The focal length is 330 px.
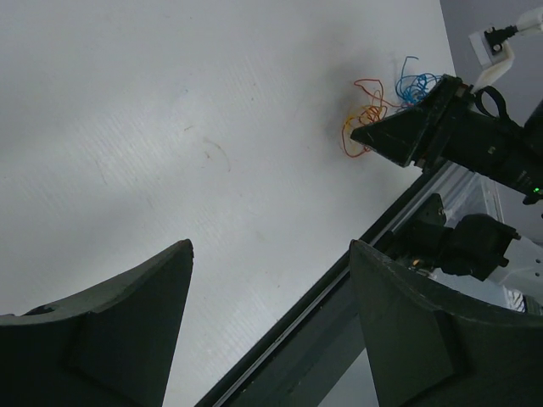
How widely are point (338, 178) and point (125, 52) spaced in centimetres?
30.0

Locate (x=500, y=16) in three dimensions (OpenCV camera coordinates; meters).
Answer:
(0.382, -0.324, 0.556)

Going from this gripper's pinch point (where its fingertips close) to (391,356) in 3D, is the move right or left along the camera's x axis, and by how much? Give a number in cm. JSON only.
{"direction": "right", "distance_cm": 3.7}

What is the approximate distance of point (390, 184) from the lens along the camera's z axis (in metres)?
0.541

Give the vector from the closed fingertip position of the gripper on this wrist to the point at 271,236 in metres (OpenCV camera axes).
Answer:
(0.000, 0.017, 0.268)

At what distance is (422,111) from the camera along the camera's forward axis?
1.134ft

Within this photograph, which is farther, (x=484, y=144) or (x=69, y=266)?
(x=484, y=144)

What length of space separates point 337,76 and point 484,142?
0.204 metres

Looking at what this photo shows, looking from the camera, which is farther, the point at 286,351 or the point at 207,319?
the point at 286,351

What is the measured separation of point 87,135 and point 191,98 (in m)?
0.104

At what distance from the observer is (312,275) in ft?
1.533

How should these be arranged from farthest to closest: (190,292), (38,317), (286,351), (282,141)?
(286,351) > (282,141) > (190,292) > (38,317)

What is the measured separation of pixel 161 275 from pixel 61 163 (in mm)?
233

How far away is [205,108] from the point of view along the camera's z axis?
1.143 feet

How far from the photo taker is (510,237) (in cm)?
46.1

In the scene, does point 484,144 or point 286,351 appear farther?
point 286,351

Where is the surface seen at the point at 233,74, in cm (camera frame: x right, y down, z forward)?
(-4.3, -14.7, 36.1)

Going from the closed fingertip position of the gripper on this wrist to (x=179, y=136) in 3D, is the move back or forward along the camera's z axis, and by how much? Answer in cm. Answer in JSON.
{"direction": "forward", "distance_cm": 18.7}

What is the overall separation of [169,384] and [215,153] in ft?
0.852

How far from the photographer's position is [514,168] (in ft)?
1.066

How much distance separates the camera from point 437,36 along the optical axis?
0.563 meters

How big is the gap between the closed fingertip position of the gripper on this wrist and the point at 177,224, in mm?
220

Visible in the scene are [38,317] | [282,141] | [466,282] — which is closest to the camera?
[38,317]

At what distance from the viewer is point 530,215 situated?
734 mm

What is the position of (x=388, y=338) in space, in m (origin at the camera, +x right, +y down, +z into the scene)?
(0.035, 0.040, 0.101)

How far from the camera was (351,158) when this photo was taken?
0.481 m

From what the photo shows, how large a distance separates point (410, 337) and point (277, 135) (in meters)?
0.343
